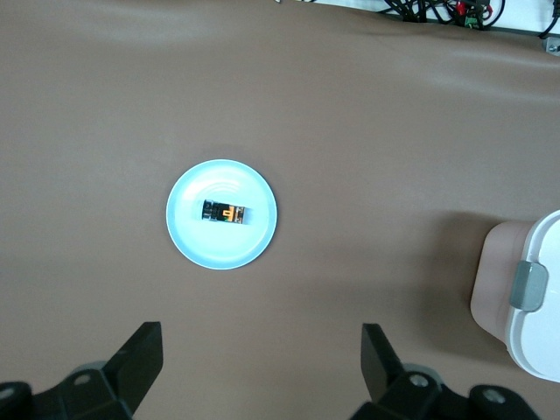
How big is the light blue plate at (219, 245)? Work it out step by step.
Actual size: about 18.6 cm
Opposite edges: (221, 159), (221, 269)
Apparent size = 269 - 159 = 110 px
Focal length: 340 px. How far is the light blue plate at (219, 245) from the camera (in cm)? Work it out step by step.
Distance from the camera = focal length * actual size / apparent size = 340 * 18.6 / 110 = 57.5 cm
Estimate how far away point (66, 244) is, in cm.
58.2
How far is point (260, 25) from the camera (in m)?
0.58
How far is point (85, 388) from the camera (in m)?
0.10
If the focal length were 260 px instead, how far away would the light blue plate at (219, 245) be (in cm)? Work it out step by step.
Distance from the camera = focal length * actual size / apparent size = 260 * 18.6 / 110 = 44.0 cm
